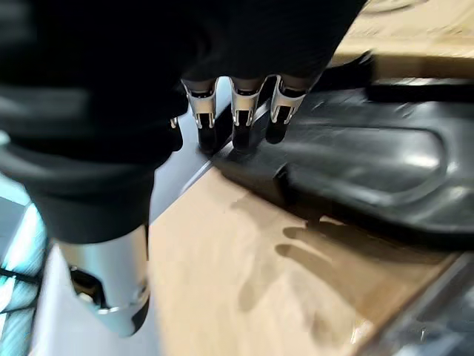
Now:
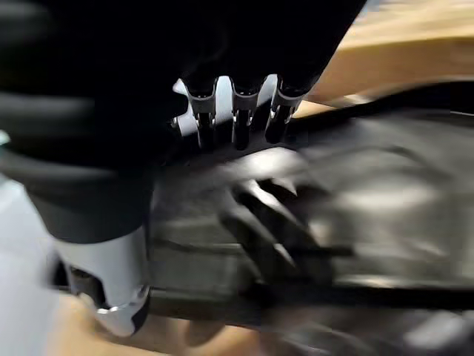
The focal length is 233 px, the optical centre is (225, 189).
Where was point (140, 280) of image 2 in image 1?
on the gripper
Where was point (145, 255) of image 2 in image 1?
on the gripper
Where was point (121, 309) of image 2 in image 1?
on the gripper
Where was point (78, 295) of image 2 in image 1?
on the gripper
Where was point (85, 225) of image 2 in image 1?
on the gripper
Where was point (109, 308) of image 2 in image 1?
on the gripper
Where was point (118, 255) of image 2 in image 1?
on the gripper
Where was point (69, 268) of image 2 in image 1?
on the gripper
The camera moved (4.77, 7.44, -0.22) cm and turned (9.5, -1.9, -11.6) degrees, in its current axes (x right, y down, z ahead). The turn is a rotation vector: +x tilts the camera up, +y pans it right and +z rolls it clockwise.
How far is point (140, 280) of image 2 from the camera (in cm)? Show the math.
In image 1: it moves with the camera, so can't triangulate
Estimated depth ≈ 8.0 cm
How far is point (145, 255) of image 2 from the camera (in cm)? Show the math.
In image 1: it moves with the camera, so can't triangulate
Estimated depth ≈ 7.9 cm
